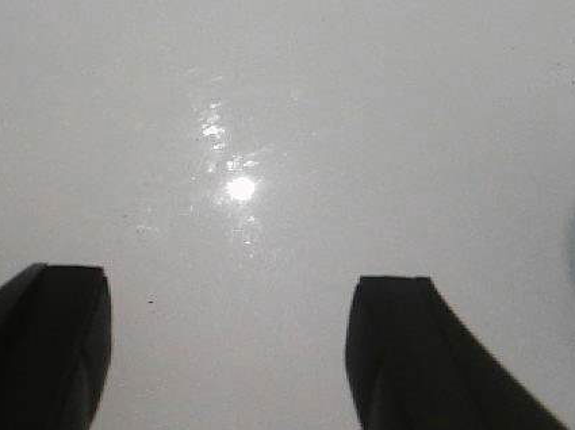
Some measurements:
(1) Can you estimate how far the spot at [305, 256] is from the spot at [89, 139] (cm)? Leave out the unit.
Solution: 19
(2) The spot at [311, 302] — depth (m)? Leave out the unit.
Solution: 0.45
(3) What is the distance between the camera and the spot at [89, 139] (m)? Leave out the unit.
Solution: 0.51
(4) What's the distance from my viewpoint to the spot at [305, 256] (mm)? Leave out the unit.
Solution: 461
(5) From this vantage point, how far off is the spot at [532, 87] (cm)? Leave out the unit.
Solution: 52
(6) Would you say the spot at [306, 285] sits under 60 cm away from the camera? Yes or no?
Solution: Yes
